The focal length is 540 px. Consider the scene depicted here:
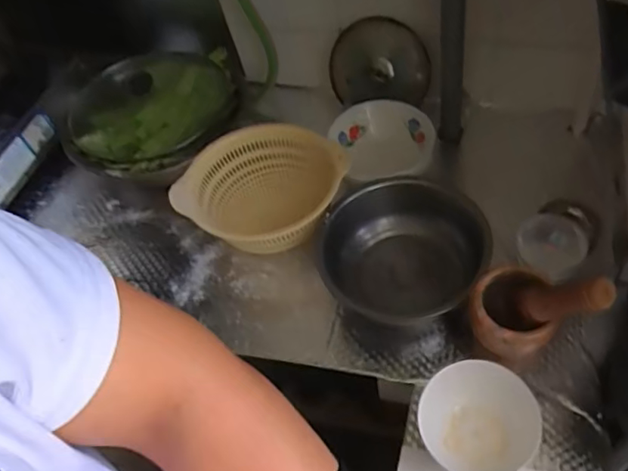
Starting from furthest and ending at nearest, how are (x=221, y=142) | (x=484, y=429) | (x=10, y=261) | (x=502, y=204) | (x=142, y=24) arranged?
(x=142, y=24)
(x=221, y=142)
(x=502, y=204)
(x=484, y=429)
(x=10, y=261)

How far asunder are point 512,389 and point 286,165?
45.7 centimetres

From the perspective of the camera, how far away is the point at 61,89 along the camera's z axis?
3.129ft

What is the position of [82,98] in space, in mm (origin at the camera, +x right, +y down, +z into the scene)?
(-352, -213, 929)

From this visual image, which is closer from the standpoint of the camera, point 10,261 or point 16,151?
point 10,261

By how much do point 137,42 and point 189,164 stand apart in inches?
18.16

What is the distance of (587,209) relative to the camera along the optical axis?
2.405 feet

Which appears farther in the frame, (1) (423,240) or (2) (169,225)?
(2) (169,225)

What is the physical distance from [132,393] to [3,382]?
7.2 cm

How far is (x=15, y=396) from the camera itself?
259 mm

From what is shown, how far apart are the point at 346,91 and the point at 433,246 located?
0.313m

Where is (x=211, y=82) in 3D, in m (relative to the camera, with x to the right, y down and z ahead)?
(-0.159, -0.246, 0.927)

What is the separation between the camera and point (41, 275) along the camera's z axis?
0.282 meters

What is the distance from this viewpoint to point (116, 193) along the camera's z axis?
89.8cm

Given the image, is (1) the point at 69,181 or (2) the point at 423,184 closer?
(2) the point at 423,184

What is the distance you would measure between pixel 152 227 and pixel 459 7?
1.842 feet

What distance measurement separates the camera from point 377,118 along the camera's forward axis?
835mm

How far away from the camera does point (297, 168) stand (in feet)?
2.715

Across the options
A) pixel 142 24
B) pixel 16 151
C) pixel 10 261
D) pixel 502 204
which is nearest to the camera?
pixel 10 261

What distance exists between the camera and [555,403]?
1.951ft

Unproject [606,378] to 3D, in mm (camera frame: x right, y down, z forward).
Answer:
(371, 181, 637)

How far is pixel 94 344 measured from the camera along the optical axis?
0.949 feet

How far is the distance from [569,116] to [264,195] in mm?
510
